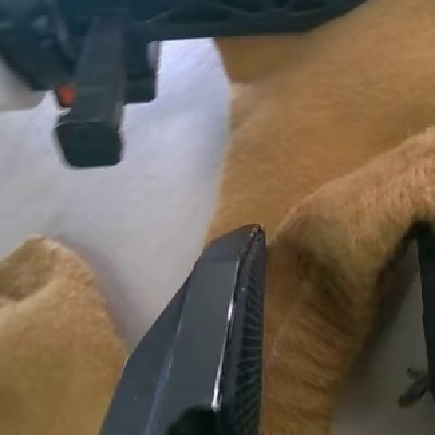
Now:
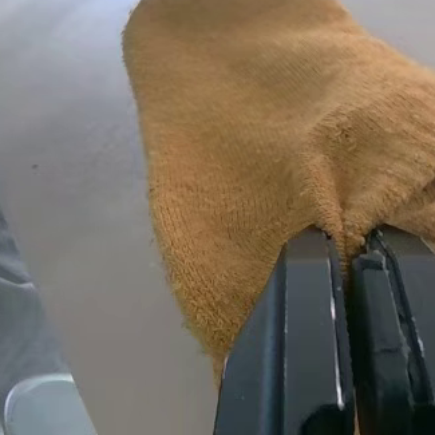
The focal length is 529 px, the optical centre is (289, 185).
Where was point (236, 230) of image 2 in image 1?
moved
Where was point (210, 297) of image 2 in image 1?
moved
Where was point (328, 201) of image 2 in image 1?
moved
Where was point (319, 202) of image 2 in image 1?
moved
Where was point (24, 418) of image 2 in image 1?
out of view
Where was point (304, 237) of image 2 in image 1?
on the gripper
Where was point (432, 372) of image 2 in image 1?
on the gripper
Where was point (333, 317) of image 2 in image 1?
on the gripper
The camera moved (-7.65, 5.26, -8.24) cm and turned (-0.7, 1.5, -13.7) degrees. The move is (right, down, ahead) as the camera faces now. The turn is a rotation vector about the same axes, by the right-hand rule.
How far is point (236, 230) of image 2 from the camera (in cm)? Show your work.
In image 1: it moved, so can't triangulate
Depth ~ 11.5 cm
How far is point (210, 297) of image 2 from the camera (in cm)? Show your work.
In image 1: it moved, so can't triangulate
Depth ~ 10.6 cm
